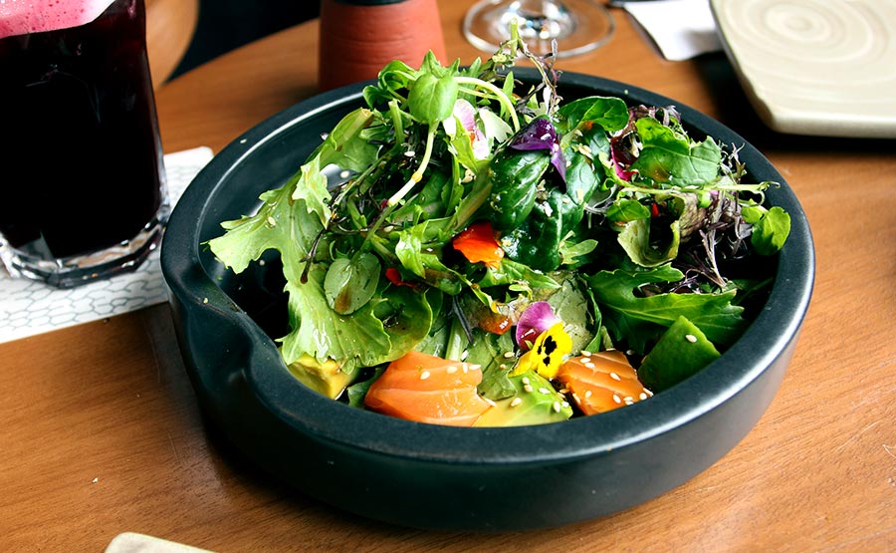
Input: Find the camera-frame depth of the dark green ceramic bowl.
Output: The z-distance from the camera to the dark green ceramic bowl is 39.7 centimeters.
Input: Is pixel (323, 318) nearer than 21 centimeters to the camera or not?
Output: no
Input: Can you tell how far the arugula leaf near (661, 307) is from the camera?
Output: By my estimate, the arugula leaf near (661, 307) is 46.5 centimeters from the camera.
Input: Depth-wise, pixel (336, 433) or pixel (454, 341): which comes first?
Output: Between pixel (336, 433) and pixel (454, 341), the one that comes first in depth is pixel (336, 433).
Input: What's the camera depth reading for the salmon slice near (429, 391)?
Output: The image puts the salmon slice near (429, 391) at a depth of 44.2 centimeters.
